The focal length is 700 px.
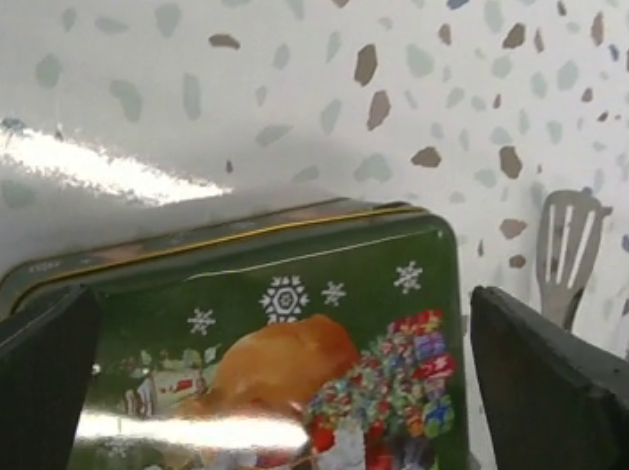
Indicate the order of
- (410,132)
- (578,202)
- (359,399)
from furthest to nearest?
(578,202), (410,132), (359,399)

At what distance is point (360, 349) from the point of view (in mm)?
266

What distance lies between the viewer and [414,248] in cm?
27.2

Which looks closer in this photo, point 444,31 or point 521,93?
point 444,31

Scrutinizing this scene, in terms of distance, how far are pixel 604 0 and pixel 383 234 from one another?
263mm

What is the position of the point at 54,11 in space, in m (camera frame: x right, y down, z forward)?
(-0.098, -0.084, 0.256)

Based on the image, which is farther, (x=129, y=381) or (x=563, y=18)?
(x=563, y=18)

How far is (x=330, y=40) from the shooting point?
321 mm

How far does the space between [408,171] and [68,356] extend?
0.818ft

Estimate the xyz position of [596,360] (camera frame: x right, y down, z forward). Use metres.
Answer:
(0.041, 0.018, 0.102)

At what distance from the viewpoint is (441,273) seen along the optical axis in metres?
0.279

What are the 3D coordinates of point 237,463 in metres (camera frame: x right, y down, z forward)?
(-0.027, 0.080, 0.249)

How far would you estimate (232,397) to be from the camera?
245 mm

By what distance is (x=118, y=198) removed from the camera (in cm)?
27.9

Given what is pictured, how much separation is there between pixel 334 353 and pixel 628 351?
283 millimetres

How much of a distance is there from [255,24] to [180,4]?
0.035m

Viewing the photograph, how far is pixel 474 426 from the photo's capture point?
1.320ft

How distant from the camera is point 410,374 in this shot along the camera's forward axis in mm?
279

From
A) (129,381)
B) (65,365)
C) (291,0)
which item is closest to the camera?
(65,365)

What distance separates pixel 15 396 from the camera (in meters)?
0.108

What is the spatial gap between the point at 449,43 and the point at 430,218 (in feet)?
0.419

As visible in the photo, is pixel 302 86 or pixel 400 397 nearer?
pixel 400 397

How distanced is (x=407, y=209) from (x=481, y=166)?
11.5cm
